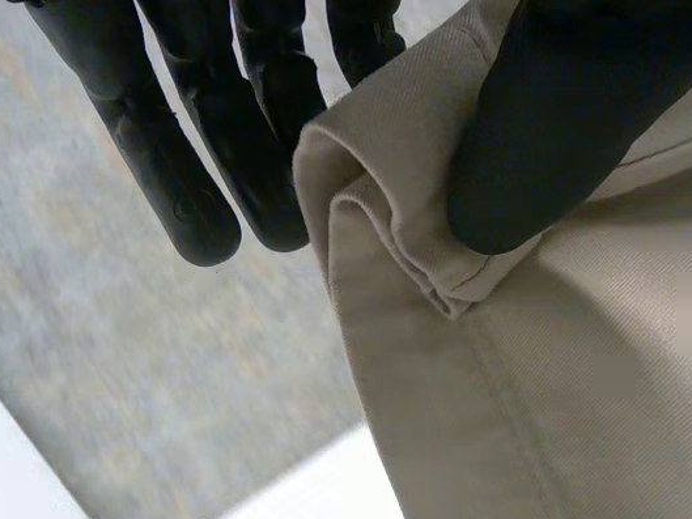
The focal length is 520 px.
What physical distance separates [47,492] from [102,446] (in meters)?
0.072

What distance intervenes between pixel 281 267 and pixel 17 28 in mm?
409

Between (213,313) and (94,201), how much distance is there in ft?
0.634

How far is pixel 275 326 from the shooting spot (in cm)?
64.9

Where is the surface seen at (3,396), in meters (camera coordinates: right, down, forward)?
(-0.410, 0.164, 0.607)

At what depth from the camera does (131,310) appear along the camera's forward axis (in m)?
0.621

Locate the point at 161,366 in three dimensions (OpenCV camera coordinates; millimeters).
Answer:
(-228, 132, 631)

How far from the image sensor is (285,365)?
65.5 centimetres

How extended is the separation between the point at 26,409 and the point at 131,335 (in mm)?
152

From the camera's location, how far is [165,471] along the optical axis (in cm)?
64.1

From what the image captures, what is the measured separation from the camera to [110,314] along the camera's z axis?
24.33 inches

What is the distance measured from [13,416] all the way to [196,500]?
0.799 ft

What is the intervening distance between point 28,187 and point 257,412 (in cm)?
38.6

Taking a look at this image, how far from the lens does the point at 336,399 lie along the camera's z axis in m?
0.669

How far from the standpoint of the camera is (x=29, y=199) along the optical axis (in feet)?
1.953

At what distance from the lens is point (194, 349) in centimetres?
63.6

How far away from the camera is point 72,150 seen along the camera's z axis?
0.597 metres

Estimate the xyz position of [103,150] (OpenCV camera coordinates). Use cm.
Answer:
(-28.7, -12.9, 60.3)
